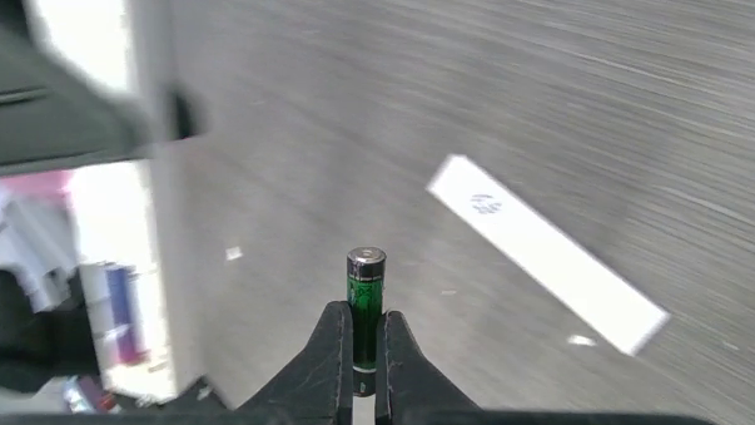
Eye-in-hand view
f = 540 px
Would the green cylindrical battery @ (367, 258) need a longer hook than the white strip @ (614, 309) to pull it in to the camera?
No
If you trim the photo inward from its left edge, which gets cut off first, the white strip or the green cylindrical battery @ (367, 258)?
The green cylindrical battery
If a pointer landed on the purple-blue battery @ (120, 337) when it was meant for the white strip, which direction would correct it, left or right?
Right
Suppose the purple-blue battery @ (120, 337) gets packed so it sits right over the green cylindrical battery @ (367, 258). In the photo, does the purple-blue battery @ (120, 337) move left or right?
Right
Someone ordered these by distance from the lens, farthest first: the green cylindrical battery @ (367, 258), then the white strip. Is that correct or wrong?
Wrong
